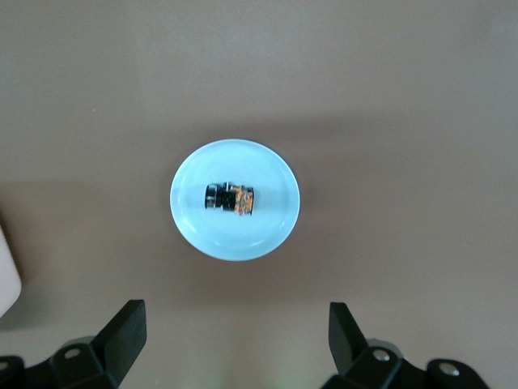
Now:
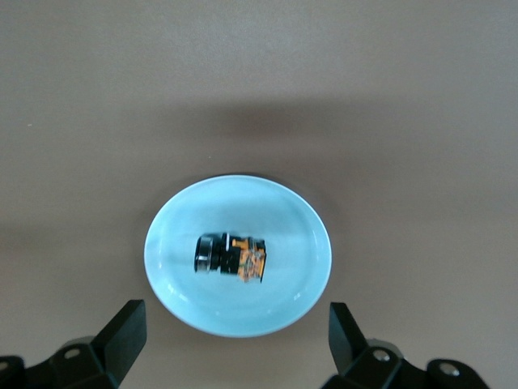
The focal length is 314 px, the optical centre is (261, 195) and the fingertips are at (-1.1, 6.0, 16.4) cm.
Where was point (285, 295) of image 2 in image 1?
[265, 231]
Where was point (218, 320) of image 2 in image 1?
[217, 248]
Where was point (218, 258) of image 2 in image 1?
[221, 198]
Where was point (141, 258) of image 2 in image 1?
[167, 203]
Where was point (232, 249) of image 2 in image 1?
[230, 191]
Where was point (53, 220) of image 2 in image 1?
[106, 178]
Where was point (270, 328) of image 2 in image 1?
[254, 255]
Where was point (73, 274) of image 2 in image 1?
[118, 217]
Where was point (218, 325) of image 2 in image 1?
[217, 251]
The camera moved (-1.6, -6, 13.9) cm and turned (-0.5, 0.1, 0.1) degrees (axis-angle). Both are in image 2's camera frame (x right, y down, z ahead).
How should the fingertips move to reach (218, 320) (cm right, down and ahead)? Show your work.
Same point in image 1: (217, 248)
Lens distortion: small
With the camera's turn undone = (217, 248) rotated by (0.5, -0.1, -0.1) degrees = (217, 245)
Shift in y = 245 - 320 = -75 px
Pixels from centre = 245 - 195 = 50 px
Depth = (focal length × move down - pixels from centre × move ahead) / shift = (314 × (-6) - 50 × 13.9) / (-75) = (-1884 - 695) / (-75) = -2579 / (-75) = 34.4 cm
Right of the camera = (x - centre x) × depth / focal length = (218 - 261) × 34.4 / 314 = -4.7 cm
Down from the camera = (y - centre y) × depth / focal length = (320 - 195) × 34.4 / 314 = 13.7 cm
From the fingertips = (right, down, depth) - fingertips = (-4.7, 13.7, 34.4) - (-1.1, 6.0, 16.4) = (-3.6, 7.7, 18.0) cm
Between the fingers? no
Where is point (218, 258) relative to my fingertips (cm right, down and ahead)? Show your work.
Same point in image 1: (221, 198)
Lens distortion: small
With the camera's turn undone = (221, 198) rotated by (0.5, -0.1, -0.1) degrees = (220, 195)
Shift in y = 195 - 258 = -63 px
Pixels from centre = 195 - 195 = 0 px
Depth = (focal length × move down - pixels from centre × move ahead) / shift = (314 × (-6) - 0 × 13.9) / (-63) = (-1884 - 0) / (-63) = -1884 / (-63) = 29.9 cm
Right of the camera = (x - centre x) × depth / focal length = (218 - 261) × 29.9 / 314 = -4.1 cm
Down from the camera = (y - centre y) × depth / focal length = (258 - 195) × 29.9 / 314 = 6.0 cm
From the fingertips = (right, down, depth) - fingertips = (-4.1, 6.0, 29.9) - (-1.1, 6.0, 16.4) = (-3.0, 0.0, 13.5) cm
Between the fingers? no
